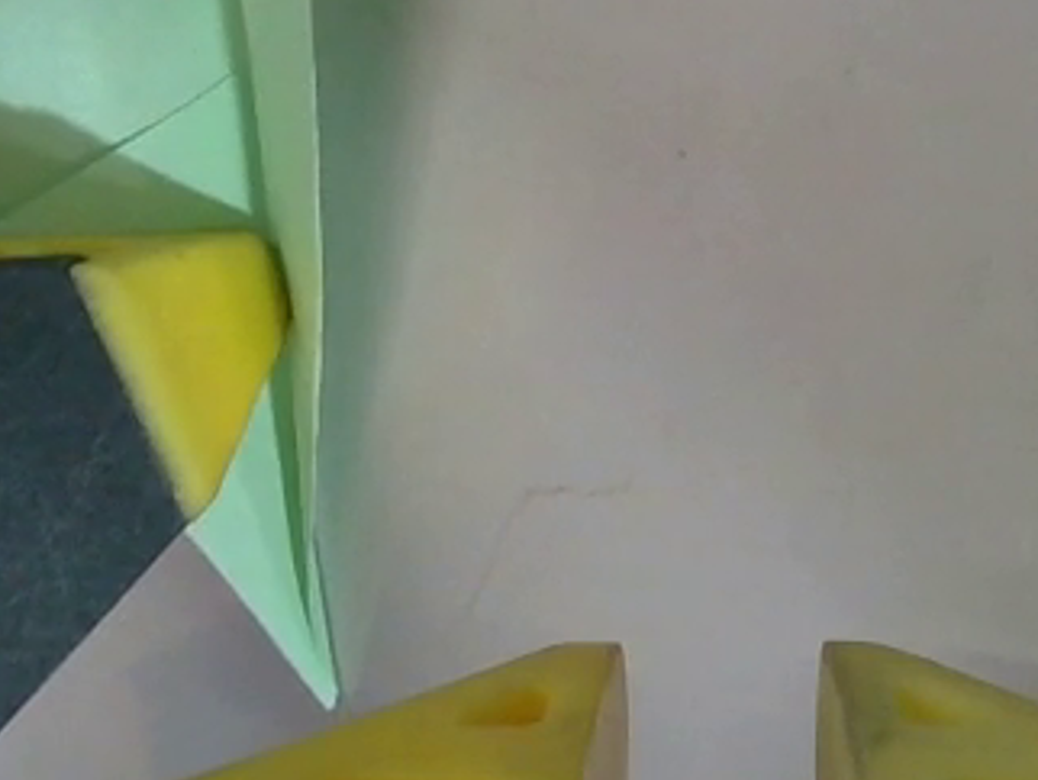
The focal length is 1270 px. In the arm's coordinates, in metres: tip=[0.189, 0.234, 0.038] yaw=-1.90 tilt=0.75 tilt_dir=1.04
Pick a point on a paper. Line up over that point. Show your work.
Paper: pixel (56, 85)
Going straight down, the gripper lands at: (940, 553)
Offset right in the picture ≈ -0.118 m
Offset up in the picture ≈ 0.029 m
Picture right, in the arm's axes = (cos(yaw), sin(yaw)) = (cos(-1.90), sin(-1.90)) = (-0.323, -0.946)
Picture up, in the arm's axes = (-sin(yaw), cos(yaw)) = (0.946, -0.323)
Move = offset right × picture right + offset up × picture up = -0.118 × (-0.323, -0.946) + 0.029 × (0.946, -0.323) = (0.066, 0.102) m
Target = tip + move = (0.189, 0.234) + (0.066, 0.102) = (0.255, 0.336) m
Distance to move = √(0.066² + 0.102²) = 0.121 m
Lined up before moving (within 0.02 m)? 0.121 ≥ 0.02, so no
